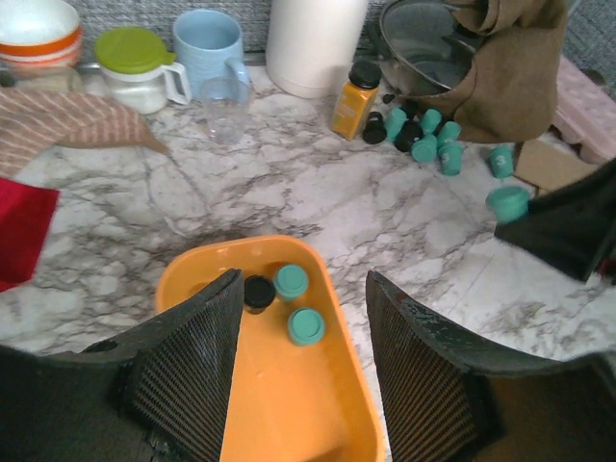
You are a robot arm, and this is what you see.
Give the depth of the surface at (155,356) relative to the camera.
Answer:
around 71mm
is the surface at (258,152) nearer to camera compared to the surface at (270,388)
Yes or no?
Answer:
no
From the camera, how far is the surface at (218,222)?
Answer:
around 458mm
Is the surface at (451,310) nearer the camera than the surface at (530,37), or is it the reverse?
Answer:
the surface at (451,310)
